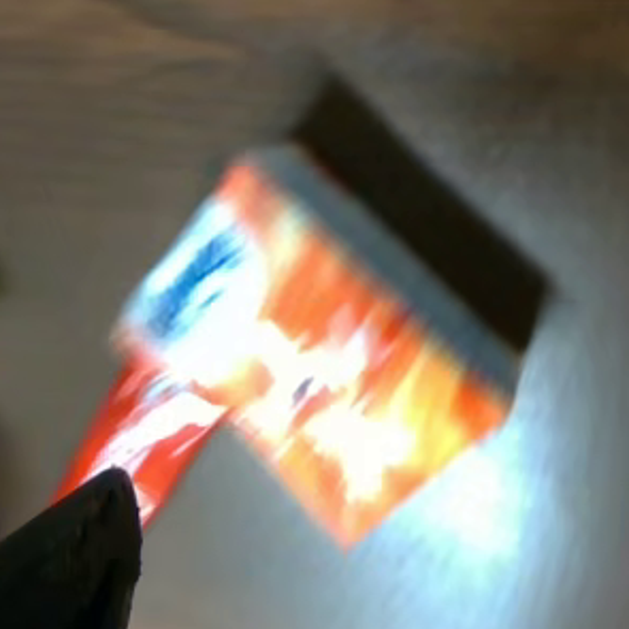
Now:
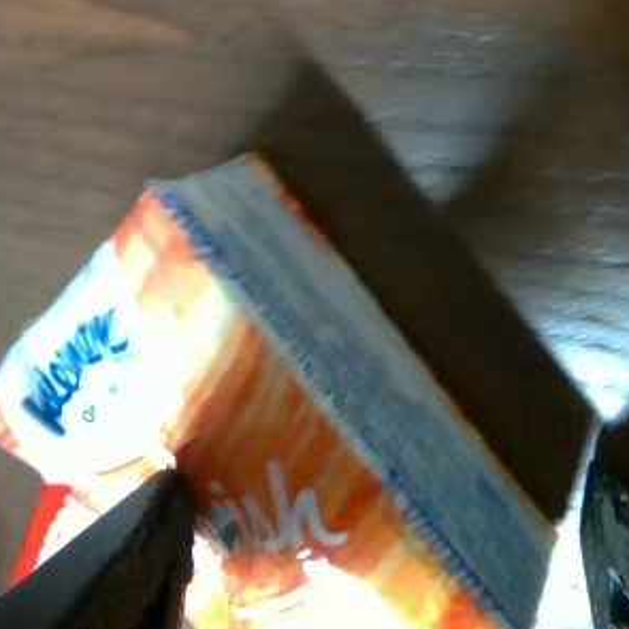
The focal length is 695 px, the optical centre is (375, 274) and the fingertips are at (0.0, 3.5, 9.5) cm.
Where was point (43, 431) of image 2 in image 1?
[157, 337]
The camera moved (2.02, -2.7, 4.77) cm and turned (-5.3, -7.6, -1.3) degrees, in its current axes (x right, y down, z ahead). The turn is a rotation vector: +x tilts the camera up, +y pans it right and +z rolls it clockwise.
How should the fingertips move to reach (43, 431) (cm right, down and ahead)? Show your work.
Match in image 1: (157, 337)
Lens distortion: small
Corrected for the turn = (157, 337) rotated by (5.3, 7.6, 1.3) degrees = (255, 268)
Shift in x = 255 - 43 = 212 px
Pixels from centre = 255 - 375 = -120 px
Depth = (focal length * move right - pixels from centre * move ahead) / shift = (695 * 2.02 - (-120) * 4.77) / 212 = (1403.9 - (-572.4)) / 212 = 1976.3 / 212 = 9.3 cm
Right of the camera = (x - centre x) * depth / focal length = (43 - 375) * 9.3 / 695 = -4.4 cm
Down from the camera = (y - centre y) * depth / focal length = (431 - 274) * 9.3 / 695 = 2.1 cm
From the fingertips = (right, down, depth) - fingertips = (-4.4, 2.1, 9.3) - (0.0, 3.5, 9.5) = (-4.4, -1.4, -0.2) cm
Is that point where the fingertips would close? maybe
